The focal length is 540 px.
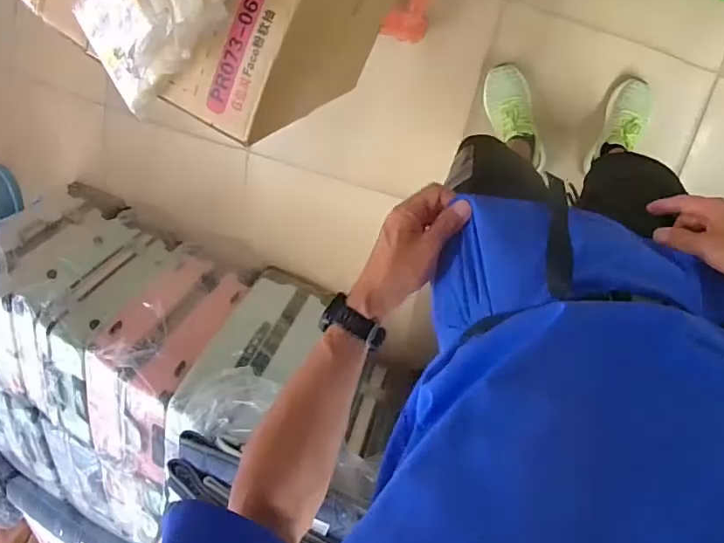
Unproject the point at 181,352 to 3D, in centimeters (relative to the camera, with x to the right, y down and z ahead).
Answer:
(-50.7, 22.8, 141.9)

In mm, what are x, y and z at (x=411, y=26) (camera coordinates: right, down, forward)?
(96, -576, 1181)

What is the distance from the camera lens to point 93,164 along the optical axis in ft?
6.179

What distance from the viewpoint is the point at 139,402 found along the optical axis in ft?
4.187

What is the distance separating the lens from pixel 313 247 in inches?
65.32

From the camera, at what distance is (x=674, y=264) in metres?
0.432

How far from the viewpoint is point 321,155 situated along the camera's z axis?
1.625 meters

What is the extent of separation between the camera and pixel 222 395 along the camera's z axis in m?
1.217

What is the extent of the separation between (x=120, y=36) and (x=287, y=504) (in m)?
0.477

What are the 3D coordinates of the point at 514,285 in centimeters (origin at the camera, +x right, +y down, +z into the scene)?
(13.1, 1.3, 45.4)

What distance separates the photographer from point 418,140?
149.2cm

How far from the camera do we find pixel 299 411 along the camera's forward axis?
0.445 metres

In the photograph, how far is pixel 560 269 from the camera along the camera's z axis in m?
0.401
